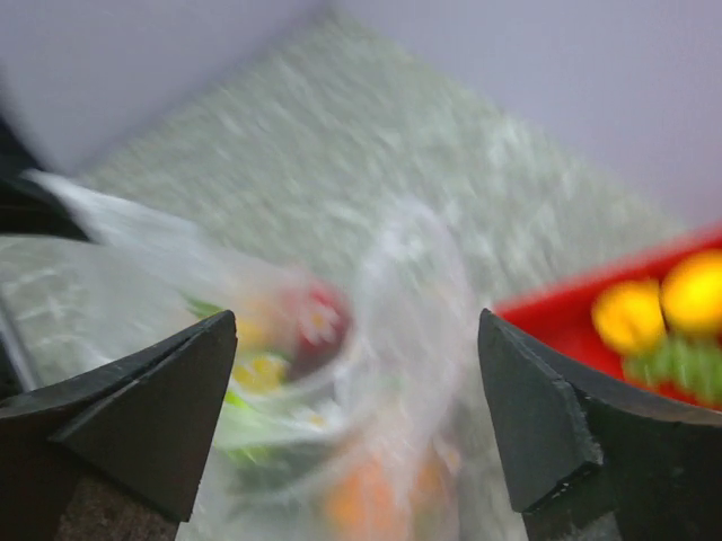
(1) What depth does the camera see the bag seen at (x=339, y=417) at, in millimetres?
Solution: Depth: 324 mm.
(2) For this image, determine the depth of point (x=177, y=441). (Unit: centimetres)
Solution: Depth: 10.7 cm.
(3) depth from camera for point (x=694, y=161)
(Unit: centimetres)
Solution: The depth is 48.4 cm.
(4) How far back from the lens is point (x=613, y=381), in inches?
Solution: 3.5 in from the camera.
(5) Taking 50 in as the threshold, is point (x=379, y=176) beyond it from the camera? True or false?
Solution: False.
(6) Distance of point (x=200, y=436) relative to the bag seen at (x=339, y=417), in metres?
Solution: Around 0.214 m, point to point.
